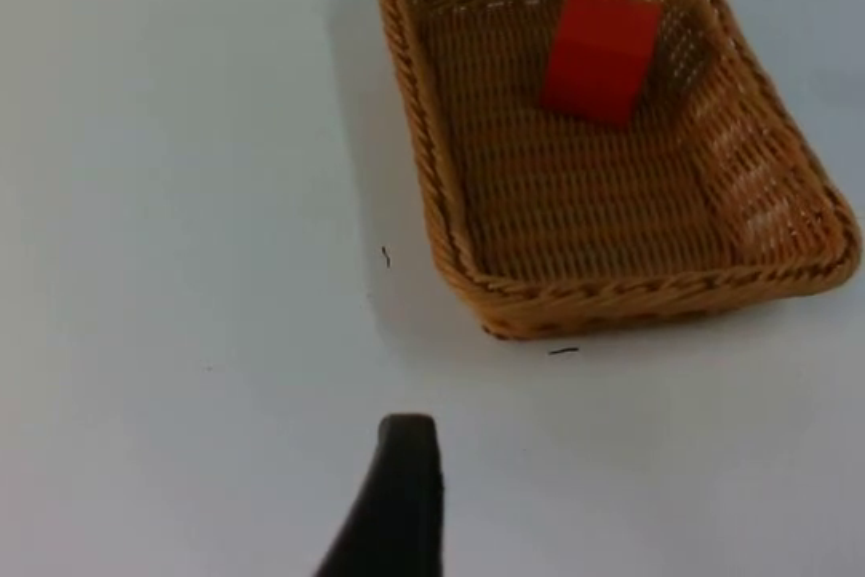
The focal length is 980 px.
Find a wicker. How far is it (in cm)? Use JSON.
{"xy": [571, 226], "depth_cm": 49.9}
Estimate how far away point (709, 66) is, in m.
0.530
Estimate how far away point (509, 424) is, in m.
0.440
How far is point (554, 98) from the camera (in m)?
0.539
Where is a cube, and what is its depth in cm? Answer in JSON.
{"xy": [603, 42], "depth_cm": 50.6}
